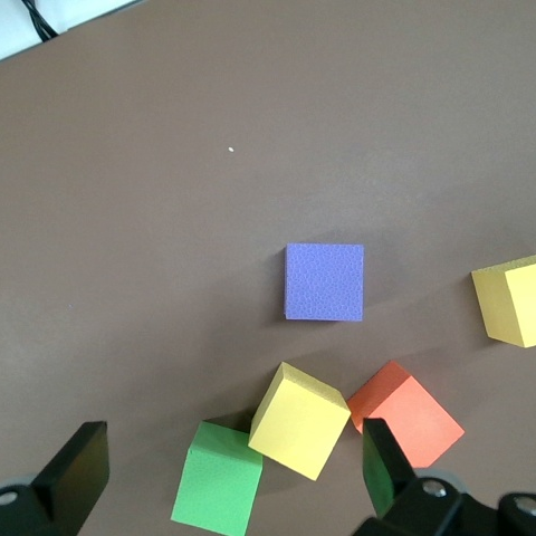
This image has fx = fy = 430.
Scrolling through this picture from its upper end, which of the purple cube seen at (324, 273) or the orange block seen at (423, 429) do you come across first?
the purple cube
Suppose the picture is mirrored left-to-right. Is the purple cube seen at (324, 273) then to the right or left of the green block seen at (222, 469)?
left
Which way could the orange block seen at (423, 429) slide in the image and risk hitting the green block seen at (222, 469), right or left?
left
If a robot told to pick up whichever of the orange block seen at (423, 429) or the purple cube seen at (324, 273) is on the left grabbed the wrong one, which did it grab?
the orange block
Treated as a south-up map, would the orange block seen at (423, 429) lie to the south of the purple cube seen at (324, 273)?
no
